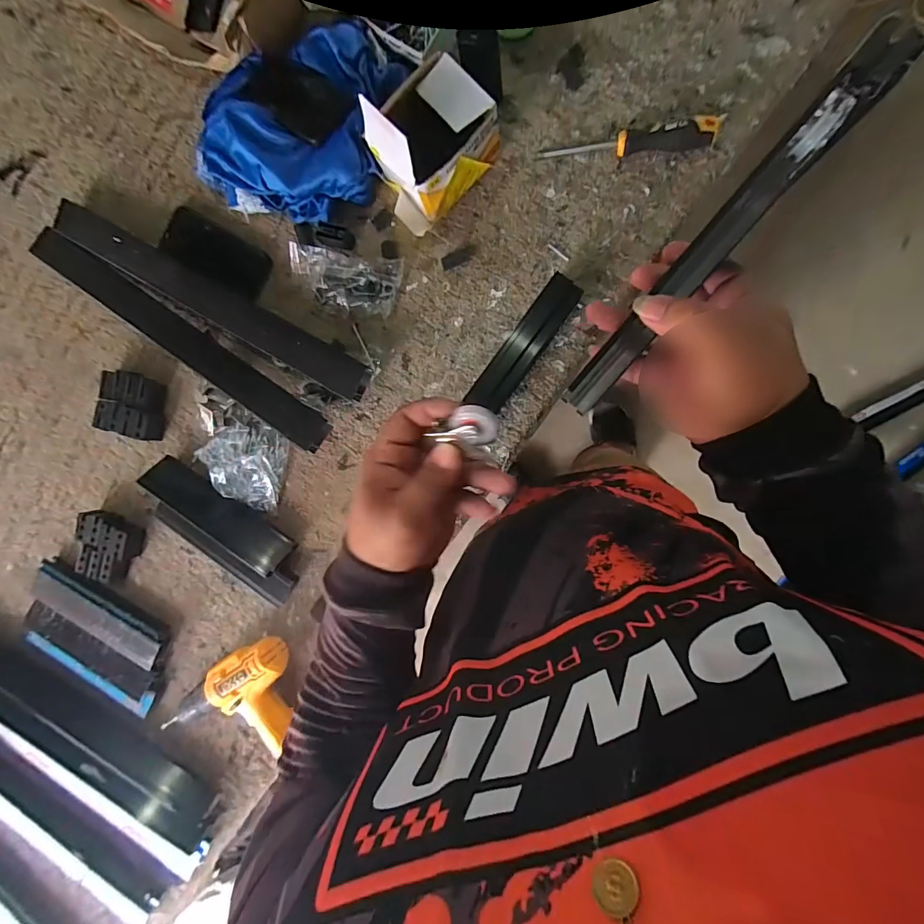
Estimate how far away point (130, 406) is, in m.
0.611
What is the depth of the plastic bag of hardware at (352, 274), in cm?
56.6
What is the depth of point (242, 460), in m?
0.588
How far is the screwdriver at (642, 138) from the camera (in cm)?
50.0
